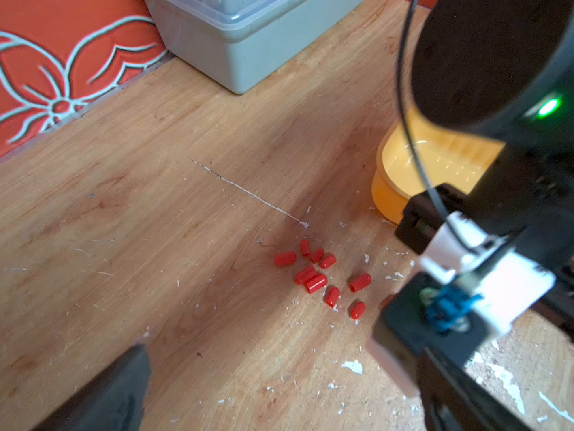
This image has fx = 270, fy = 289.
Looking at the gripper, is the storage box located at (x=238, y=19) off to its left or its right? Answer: left
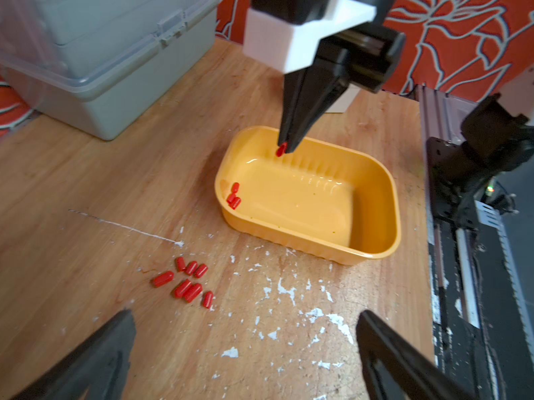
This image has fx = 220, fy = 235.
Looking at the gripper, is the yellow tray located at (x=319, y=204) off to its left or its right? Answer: right
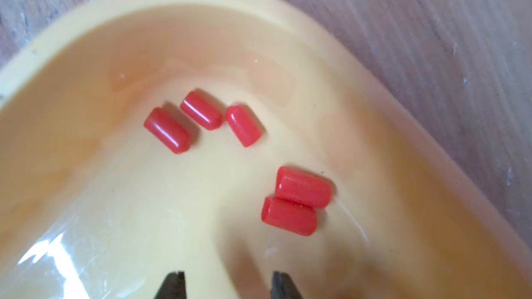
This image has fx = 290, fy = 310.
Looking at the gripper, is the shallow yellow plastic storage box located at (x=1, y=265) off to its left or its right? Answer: left
